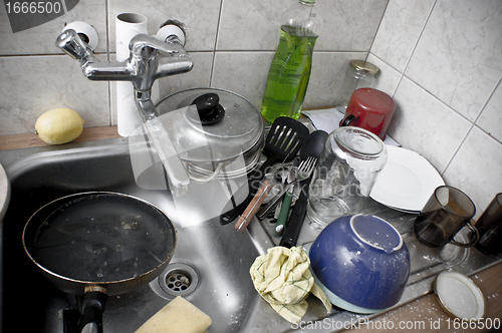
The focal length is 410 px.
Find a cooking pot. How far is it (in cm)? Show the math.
Pixel: (213, 131)
Edges: (161, 100), (258, 159)
Size in the image = √((258 − 161)² + (159 − 100)²) = 114 px
Real size ≈ 19.6 cm
Distance from the camera = focal length × real size / size in the image = 410 × 19.6 / 114 = 70.5 cm
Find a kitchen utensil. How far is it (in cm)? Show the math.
Pixel: (302, 199)
Edges: (288, 247), (318, 130)
Size in the image = √((318 − 288)² + (247 − 130)²) = 121 px
Real size ≈ 20.5 cm
Distance from the camera = focal length × real size / size in the image = 410 × 20.5 / 121 = 69.5 cm
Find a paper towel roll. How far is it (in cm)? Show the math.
Pixel: (126, 87)
Edges: (129, 13), (129, 135)
Size in the image = 135 − 13 = 122 px
Real size ≈ 20.7 cm
Distance from the camera = focal length × real size / size in the image = 410 × 20.7 / 122 = 69.6 cm
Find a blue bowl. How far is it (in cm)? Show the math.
Pixel: (361, 261)
Edges: (320, 233), (404, 290)
Size in the image = √((404 − 320)² + (290 − 233)²) = 102 px
Real size ≈ 13.7 cm
Distance from the camera = focal length × real size / size in the image = 410 × 13.7 / 102 = 55.1 cm
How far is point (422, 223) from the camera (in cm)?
71.9
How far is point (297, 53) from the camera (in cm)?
80.6
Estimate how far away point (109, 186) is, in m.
0.77
